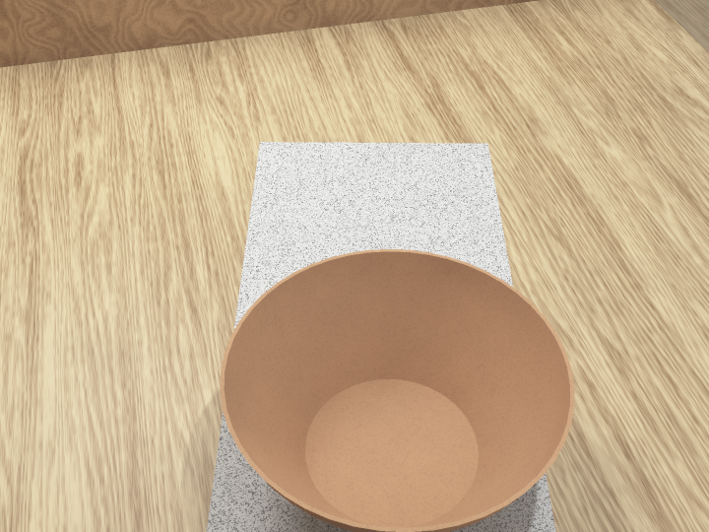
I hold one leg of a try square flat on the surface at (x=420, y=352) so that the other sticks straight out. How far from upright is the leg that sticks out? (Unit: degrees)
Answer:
About 57°
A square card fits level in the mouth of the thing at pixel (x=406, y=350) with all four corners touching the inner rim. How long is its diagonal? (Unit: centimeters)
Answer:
About 21.8 cm
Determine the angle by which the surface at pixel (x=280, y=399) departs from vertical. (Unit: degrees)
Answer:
About 31°
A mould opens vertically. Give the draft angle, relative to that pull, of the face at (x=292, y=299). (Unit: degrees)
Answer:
About 24°
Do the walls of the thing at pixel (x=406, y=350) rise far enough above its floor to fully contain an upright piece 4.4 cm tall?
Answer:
Yes
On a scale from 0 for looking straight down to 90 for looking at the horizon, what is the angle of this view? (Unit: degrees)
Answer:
About 45°
